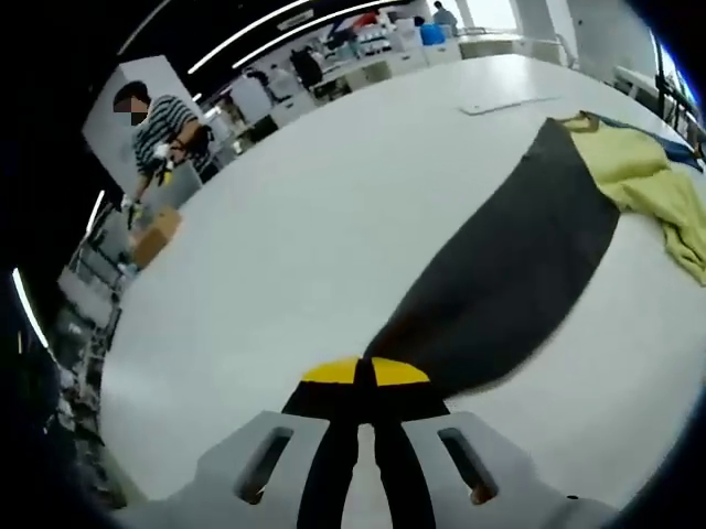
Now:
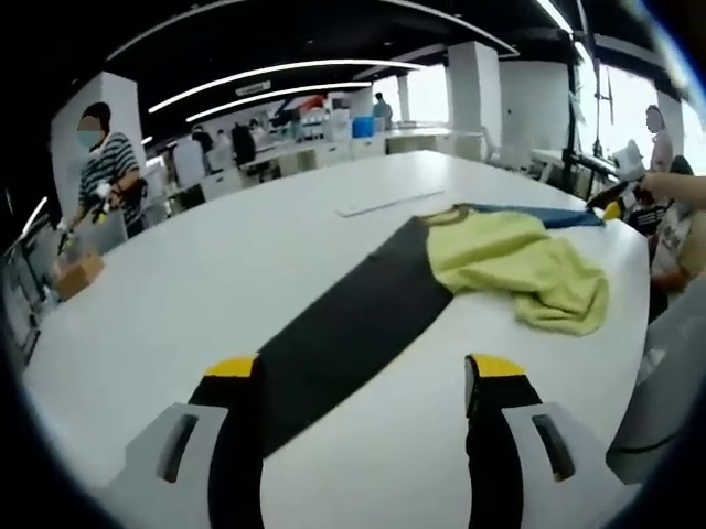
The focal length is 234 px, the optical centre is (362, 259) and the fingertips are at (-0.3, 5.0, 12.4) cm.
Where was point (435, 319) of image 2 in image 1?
[611, 238]
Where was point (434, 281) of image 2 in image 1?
[600, 193]
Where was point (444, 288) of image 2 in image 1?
[611, 203]
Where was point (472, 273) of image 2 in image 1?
[631, 191]
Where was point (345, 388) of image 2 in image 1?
[542, 323]
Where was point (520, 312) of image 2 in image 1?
[669, 244]
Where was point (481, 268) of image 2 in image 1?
[636, 187]
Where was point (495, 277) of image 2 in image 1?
[649, 199]
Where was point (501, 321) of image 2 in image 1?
[657, 250]
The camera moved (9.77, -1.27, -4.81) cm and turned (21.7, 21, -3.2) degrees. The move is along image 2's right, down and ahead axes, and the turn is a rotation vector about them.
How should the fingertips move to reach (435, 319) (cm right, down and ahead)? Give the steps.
In image 1: (611, 238)
Lens distortion: too large to triangulate
Depth by eye: about 24.0 cm
Right of the camera: about 7.9 cm
Down from the camera: about 6.5 cm
From the fingertips = (right, down, depth) - fingertips = (7.9, 6.5, 24.0) - (-0.3, 5.0, 12.4) = (8.2, 1.5, 11.6) cm
Between the fingers? no
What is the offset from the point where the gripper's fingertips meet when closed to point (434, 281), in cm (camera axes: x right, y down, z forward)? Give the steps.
In image 1: (600, 193)
Lens distortion: too large to triangulate
Depth by eye: about 28.9 cm
Right of the camera: about 9.1 cm
Down from the camera: about 2.8 cm
From the fingertips = (right, down, depth) - fingertips = (9.1, 2.8, 28.9) - (-0.3, 5.0, 12.4) = (9.4, -2.2, 16.5) cm
Between the fingers? no
